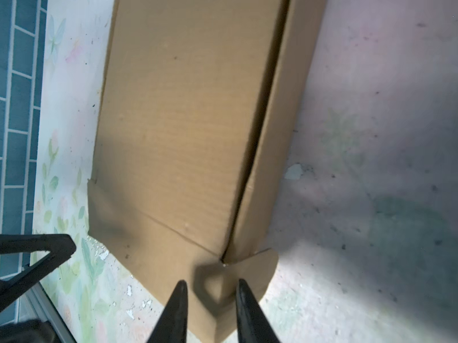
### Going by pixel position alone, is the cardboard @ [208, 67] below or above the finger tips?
Above.

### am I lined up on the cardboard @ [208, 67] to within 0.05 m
No.

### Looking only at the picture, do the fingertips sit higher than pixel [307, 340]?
Yes.

